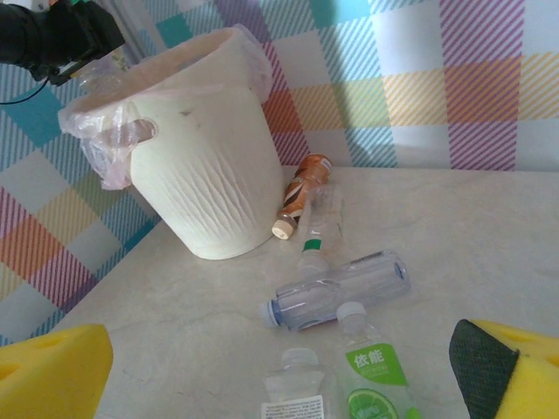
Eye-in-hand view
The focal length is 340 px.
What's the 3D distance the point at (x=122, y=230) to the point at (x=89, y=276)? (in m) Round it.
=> 0.12 m.
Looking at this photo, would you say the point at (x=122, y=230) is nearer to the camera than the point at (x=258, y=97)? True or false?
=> False.
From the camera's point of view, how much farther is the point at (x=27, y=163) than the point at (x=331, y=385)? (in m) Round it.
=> 0.30 m.
